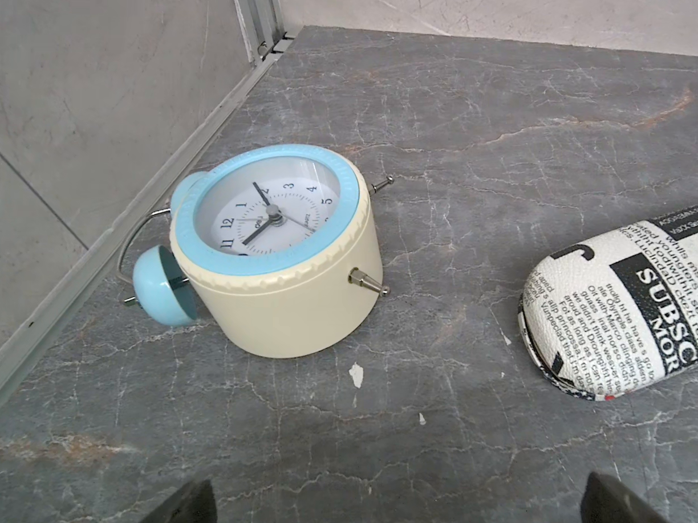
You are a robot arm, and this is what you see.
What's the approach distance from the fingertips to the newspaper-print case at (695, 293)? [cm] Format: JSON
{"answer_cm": 6.9}
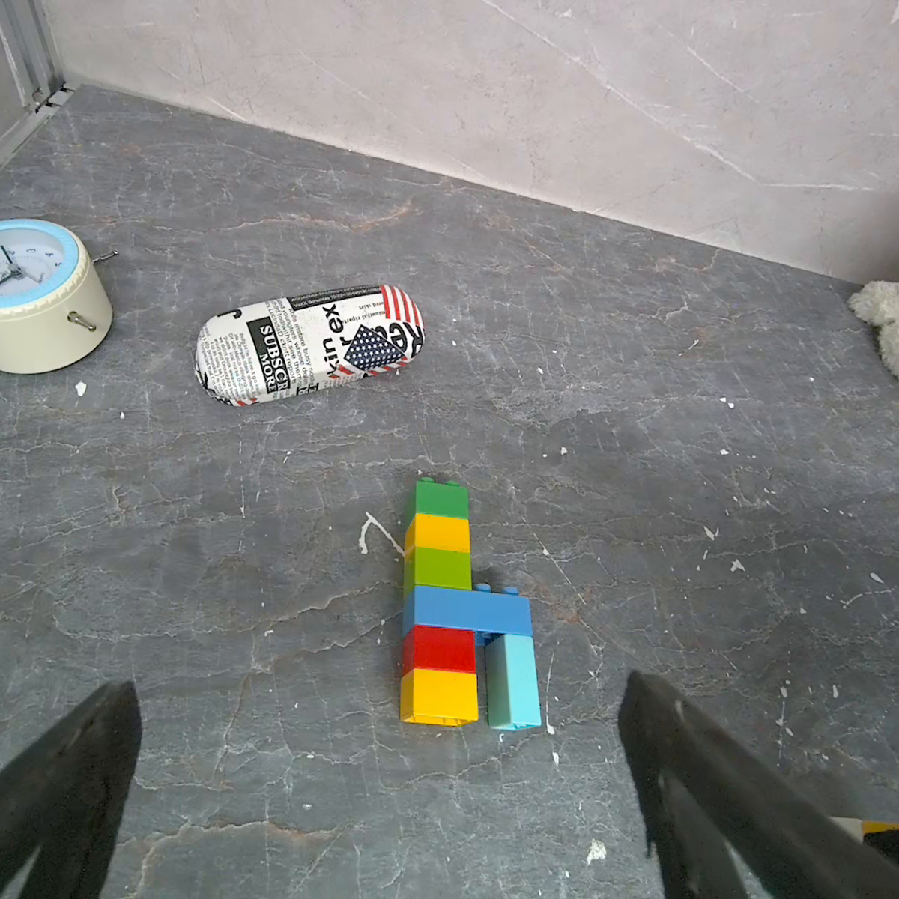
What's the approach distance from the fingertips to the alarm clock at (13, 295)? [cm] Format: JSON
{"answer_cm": 22.5}
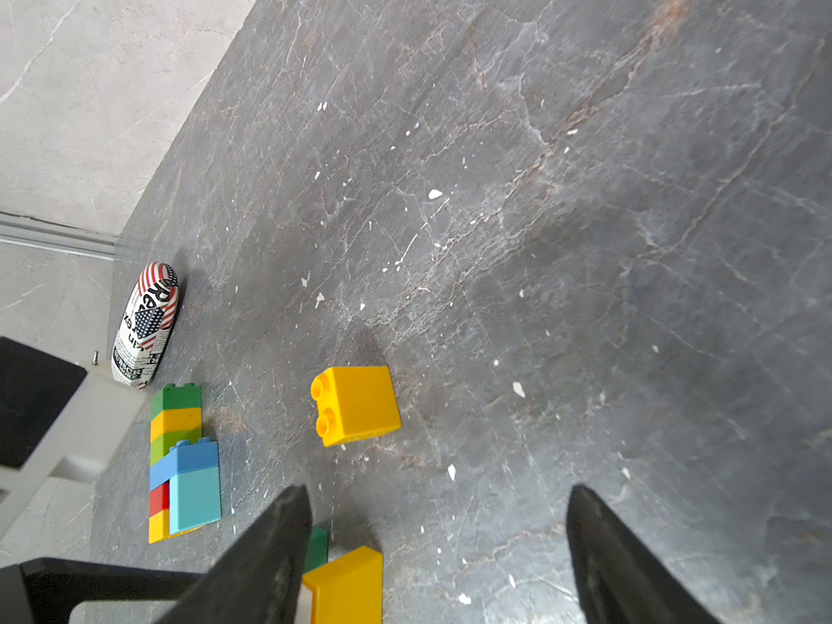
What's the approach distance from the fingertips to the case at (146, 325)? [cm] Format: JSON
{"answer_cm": 28.2}
